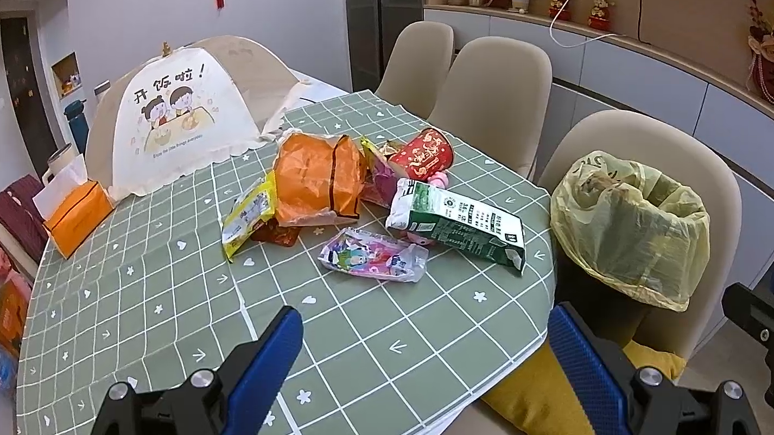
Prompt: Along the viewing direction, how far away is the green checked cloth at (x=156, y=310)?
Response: 30.0 centimetres

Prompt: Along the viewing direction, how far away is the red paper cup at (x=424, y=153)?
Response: 45.9 centimetres

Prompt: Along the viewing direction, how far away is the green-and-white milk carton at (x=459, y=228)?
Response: 35.4 centimetres

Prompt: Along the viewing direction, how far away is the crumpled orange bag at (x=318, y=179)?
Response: 38.9 centimetres

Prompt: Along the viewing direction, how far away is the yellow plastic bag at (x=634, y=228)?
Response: 34.1 centimetres

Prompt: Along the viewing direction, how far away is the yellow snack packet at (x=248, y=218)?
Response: 36.6 centimetres

